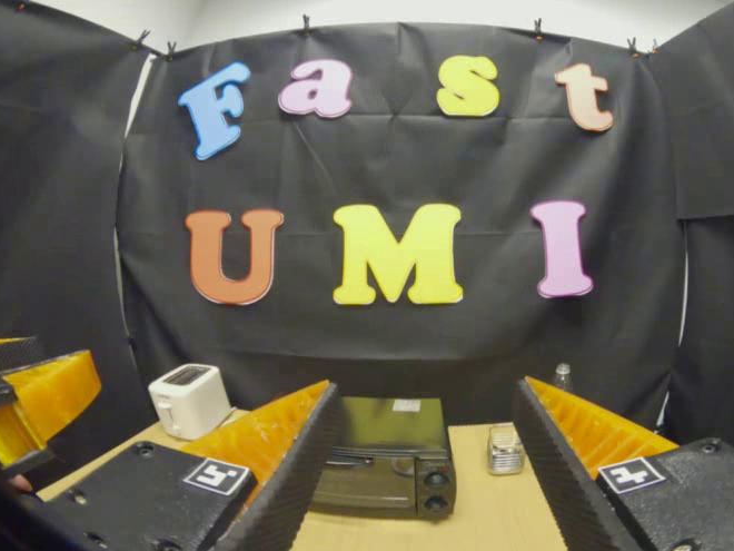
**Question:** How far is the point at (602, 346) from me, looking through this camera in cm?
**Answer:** 90.3

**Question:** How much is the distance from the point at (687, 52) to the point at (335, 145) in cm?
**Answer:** 135.7

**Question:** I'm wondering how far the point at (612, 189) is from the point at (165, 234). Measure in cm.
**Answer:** 139.8

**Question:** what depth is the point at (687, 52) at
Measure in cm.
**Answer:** 61.6

